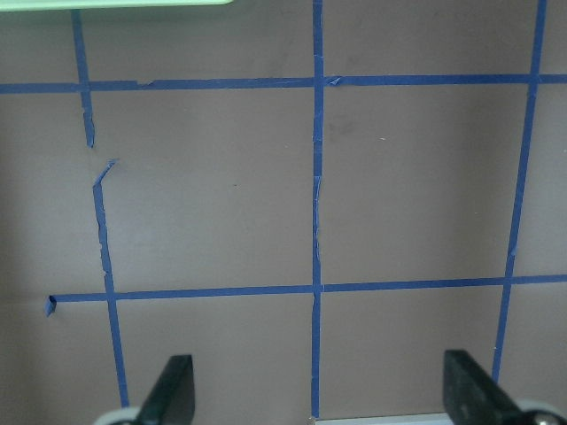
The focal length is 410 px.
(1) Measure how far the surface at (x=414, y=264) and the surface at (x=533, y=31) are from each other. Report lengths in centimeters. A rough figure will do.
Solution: Around 28 centimeters, point to point.
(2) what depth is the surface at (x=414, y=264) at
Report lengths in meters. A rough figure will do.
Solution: Maybe 0.49 meters.
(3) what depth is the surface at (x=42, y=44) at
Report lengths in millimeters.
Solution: I'd say 408 millimeters.
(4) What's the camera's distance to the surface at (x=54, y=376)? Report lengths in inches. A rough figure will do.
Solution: Depth: 20 inches.
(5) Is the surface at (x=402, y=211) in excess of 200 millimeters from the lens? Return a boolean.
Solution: true
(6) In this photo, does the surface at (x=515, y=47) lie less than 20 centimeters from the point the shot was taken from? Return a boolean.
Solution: false
